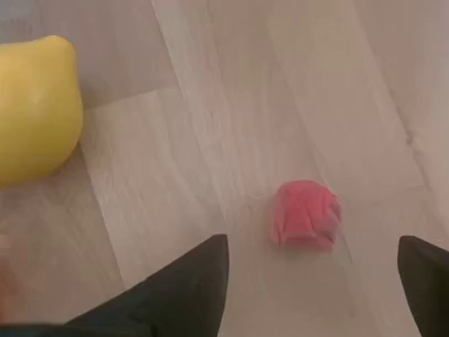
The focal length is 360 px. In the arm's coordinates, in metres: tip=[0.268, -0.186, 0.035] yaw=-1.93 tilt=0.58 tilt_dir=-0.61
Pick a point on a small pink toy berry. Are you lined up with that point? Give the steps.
Small pink toy berry: at (306, 215)
Going straight down, the gripper lands at: (276, 262)
Error right in the image ≈ 0.008 m
Error up in the image ≈ 0.019 m
Image right, in the arm's axes = (cos(yaw), sin(yaw)) = (cos(-1.93), sin(-1.93)) = (-0.352, -0.936)
Image up, in the arm's axes = (-sin(yaw), cos(yaw)) = (0.936, -0.352)
Move = error right * image right + error up * image up = 0.008 * (-0.352, -0.936) + 0.019 * (0.936, -0.352) = (0.015, -0.014) m
Goal = tip + move = (0.268, -0.186) + (0.015, -0.014) = (0.283, -0.200) m
Length of the move = sqrt(0.015^2 + (-0.014)^2) = 0.021 m
Lined up (within 0.02 m)? 0.021 >= 0.02, so no
